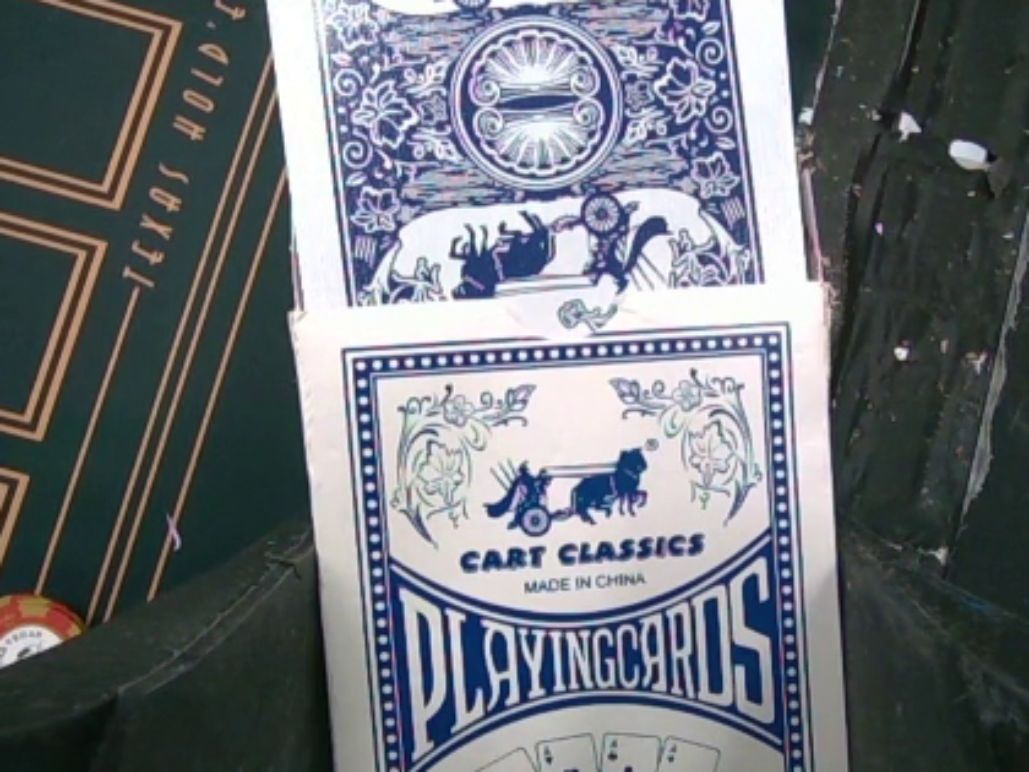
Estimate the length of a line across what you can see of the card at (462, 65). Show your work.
Physical span ≈ 6.4 cm
Opposite edges: (281, 82), (786, 37)
Span in the image = √((786 − 281)² + (82 − 37)²) = 507 px
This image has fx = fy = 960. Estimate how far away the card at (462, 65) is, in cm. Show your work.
Depth = focal length × physical span ÷ span in the image = 960 × 6.4 ÷ 507 = 12.1 cm
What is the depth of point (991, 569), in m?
0.38
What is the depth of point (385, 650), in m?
0.12
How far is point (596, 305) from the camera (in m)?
0.12
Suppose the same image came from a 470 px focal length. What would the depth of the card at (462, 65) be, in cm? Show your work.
Depth = focal length × physical span ÷ span in the image = 470 × 6.4 ÷ 507 = 5.9 cm
